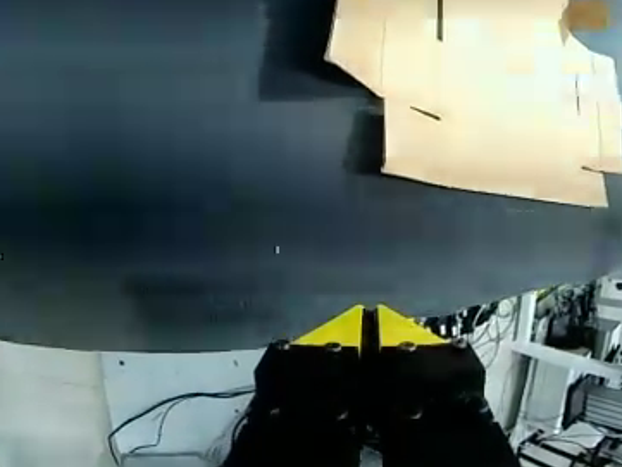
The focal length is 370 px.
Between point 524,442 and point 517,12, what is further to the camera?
point 524,442

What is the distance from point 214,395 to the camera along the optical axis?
0.826 meters

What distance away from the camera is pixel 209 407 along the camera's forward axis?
82.0cm

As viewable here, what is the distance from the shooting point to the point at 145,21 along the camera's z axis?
11.4 centimetres

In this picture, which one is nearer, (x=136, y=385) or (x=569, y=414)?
(x=136, y=385)

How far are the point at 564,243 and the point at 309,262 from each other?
0.773ft

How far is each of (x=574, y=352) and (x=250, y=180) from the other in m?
1.831

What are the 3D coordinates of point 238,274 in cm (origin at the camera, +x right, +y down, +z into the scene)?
(-2.9, 1.7, 14.4)

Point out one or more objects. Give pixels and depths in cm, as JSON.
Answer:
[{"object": "cardboard", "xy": [481, 30], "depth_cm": 18.6}]

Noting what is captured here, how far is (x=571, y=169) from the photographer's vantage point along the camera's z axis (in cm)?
24.5

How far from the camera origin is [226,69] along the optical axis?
0.131 metres

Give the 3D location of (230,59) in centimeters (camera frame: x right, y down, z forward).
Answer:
(-3.4, -6.7, 13.1)

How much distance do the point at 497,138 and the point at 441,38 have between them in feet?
0.236

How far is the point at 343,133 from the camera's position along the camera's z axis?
0.513ft

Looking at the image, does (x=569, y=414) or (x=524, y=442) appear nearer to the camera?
(x=569, y=414)

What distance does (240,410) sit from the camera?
2.803 ft

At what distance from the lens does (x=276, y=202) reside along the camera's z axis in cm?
14.8

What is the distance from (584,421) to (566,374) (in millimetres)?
508
